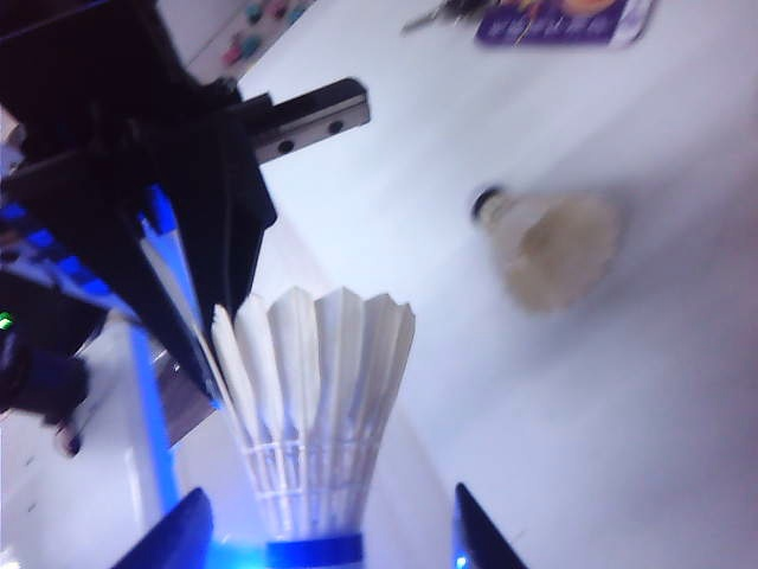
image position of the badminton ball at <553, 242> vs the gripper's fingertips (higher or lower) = higher
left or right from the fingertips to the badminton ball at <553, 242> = right
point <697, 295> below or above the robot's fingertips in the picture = above
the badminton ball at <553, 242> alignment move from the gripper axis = right: 9.2 cm and down: 4.6 cm
